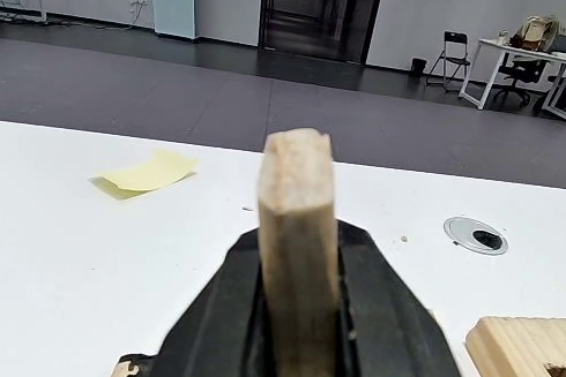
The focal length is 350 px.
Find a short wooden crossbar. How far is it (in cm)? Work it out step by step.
Location: (297, 278)
Opposite edges: (268, 308), (338, 305)
Apparent size = sqrt((338 - 268)^2 + (308 - 305)^2) = 70 px
True size ≈ 1.3 cm
Depth = focal length * true size / apparent size = 350 * 1.3 / 70 = 6.5 cm
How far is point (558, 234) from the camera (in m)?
0.369
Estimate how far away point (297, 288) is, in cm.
6.2
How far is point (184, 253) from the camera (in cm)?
26.2
